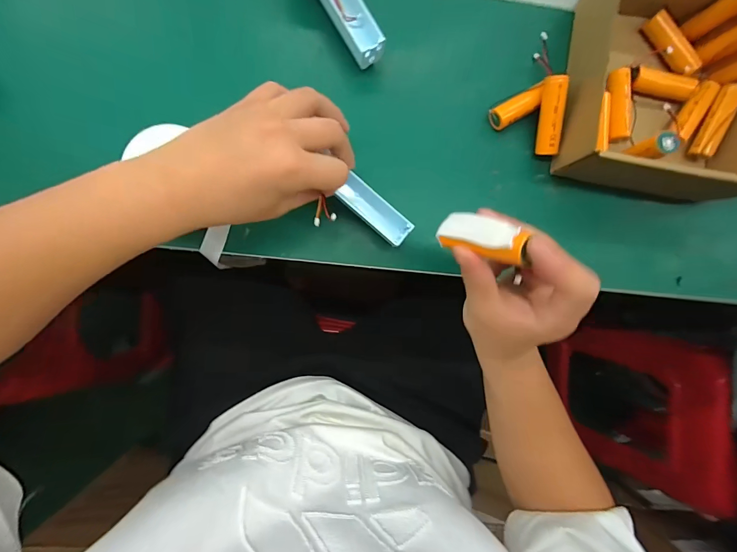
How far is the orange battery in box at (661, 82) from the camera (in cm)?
39.4
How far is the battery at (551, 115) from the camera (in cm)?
35.2
